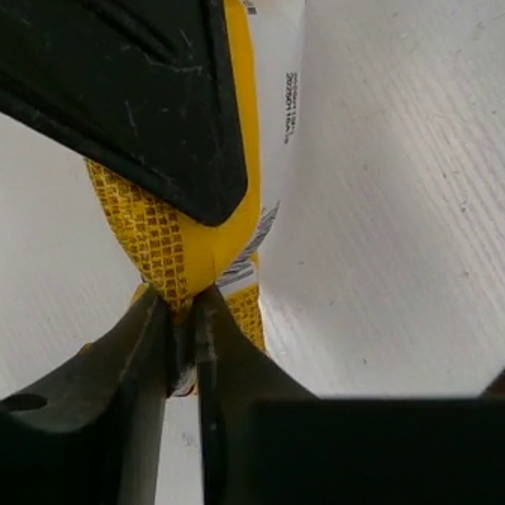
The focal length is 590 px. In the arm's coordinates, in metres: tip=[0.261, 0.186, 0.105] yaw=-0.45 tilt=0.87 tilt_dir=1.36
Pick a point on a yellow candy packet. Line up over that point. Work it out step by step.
Yellow candy packet: at (167, 241)
Spot straight below the gripper: (184, 296)
Offset right in the image: about 0.002 m
Offset up in the image: about 0.016 m
Image right, in the arm's axes = (cos(yaw), sin(yaw)) = (cos(-0.45), sin(-0.45)) = (0.900, -0.435)
Image up, in the arm's axes = (-sin(yaw), cos(yaw)) = (0.435, 0.900)
Move = offset right * image right + offset up * image up = 0.002 * (0.900, -0.435) + 0.016 * (0.435, 0.900) = (0.009, 0.014) m
New position = tip + move = (0.261, 0.186) + (0.009, 0.014) = (0.270, 0.200) m
Length of the move = sqrt(0.009^2 + 0.014^2) = 0.017 m
Already lined up (within 0.02 m)? 0.017 < 0.02, so yes
